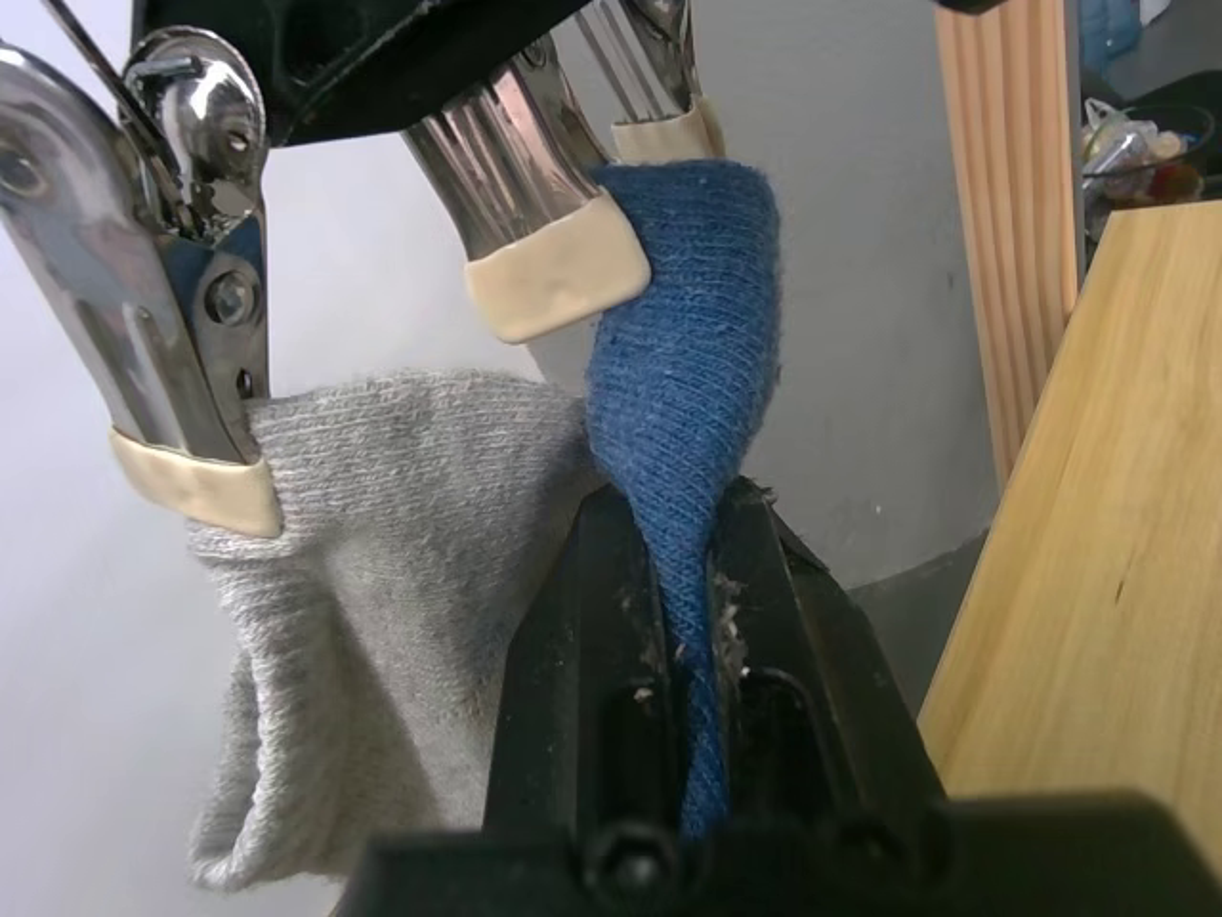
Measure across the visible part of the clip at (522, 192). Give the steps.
True span ≈ 2.4 cm
Edge pixels: (478, 87), (576, 319)
Span in the image = √((576 - 478)² + (319 - 87)²) = 252 px
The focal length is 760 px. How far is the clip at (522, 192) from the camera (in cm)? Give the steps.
Depth = focal length × true span / span in the image = 760 × 2.4 / 252 = 7.2 cm
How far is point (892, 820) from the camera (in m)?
0.05
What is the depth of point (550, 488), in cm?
8.8
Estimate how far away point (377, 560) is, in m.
0.08
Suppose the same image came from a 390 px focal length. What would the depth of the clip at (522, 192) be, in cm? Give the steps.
Depth = focal length × true span / span in the image = 390 × 2.4 / 252 = 3.7 cm
